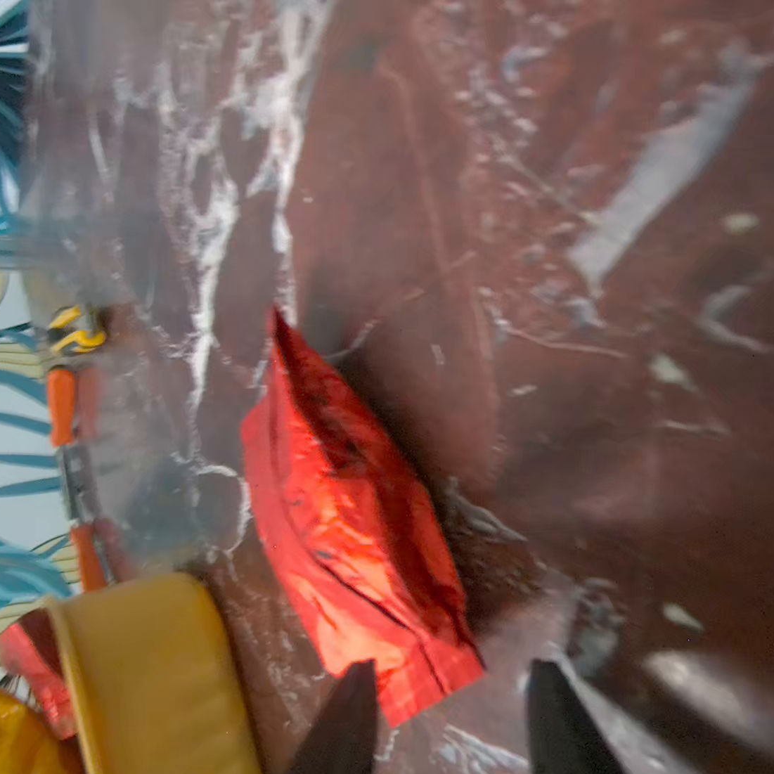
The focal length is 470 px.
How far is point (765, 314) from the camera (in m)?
0.068
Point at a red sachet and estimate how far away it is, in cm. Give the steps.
Location: (342, 507)
Edges: (268, 374), (439, 700)
Size in pixels = √((439 − 268)² + (700 − 374)²) = 368 px
True size ≈ 8.5 cm
Distance = focal length × true size ÷ size in pixels = 470 × 8.5 ÷ 368 = 10.9 cm
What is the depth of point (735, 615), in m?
0.077
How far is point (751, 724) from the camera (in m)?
0.078
